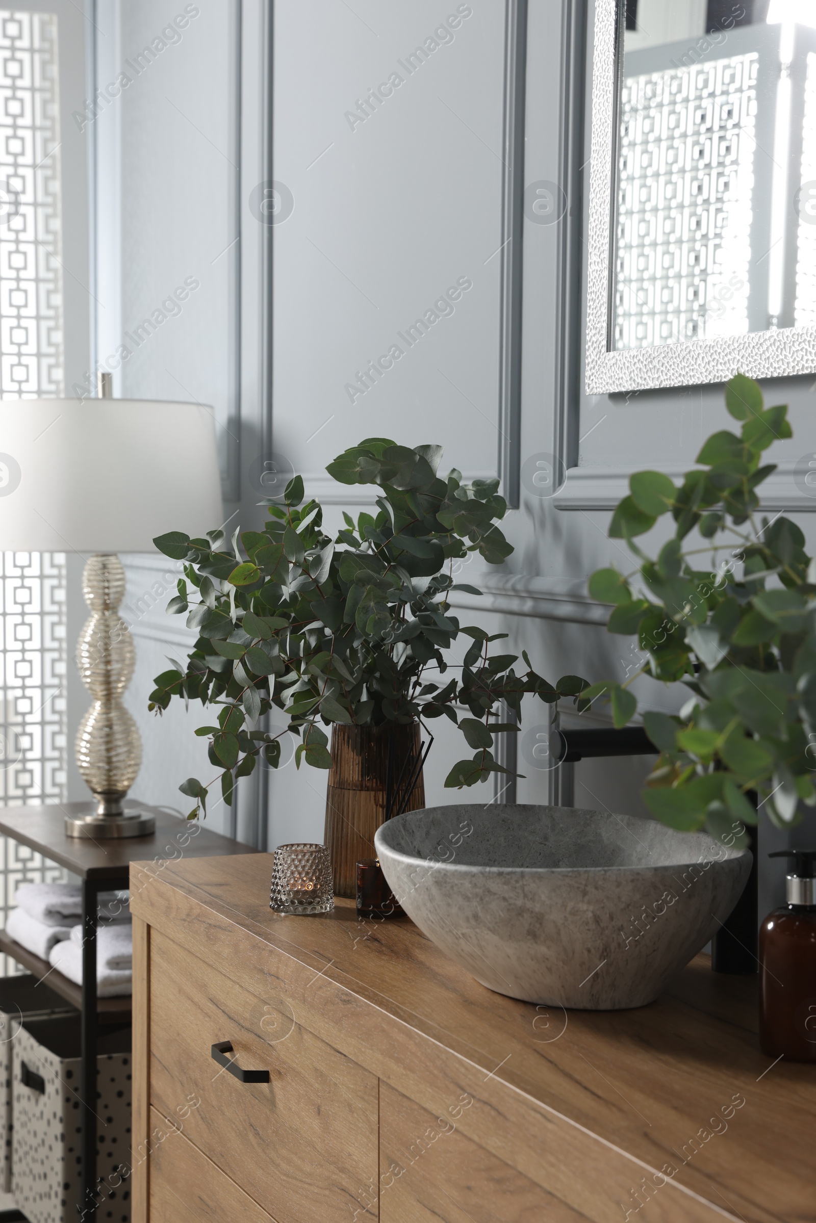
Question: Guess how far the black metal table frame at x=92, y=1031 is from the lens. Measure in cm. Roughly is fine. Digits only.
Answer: 302

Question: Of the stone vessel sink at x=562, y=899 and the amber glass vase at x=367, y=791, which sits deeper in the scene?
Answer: amber glass vase

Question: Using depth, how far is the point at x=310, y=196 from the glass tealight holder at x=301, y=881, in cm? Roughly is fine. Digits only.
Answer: 128

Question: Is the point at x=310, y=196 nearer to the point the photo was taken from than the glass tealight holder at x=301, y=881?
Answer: Nope

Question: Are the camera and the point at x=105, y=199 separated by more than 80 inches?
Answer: Yep

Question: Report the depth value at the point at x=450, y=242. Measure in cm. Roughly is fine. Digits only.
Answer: 266

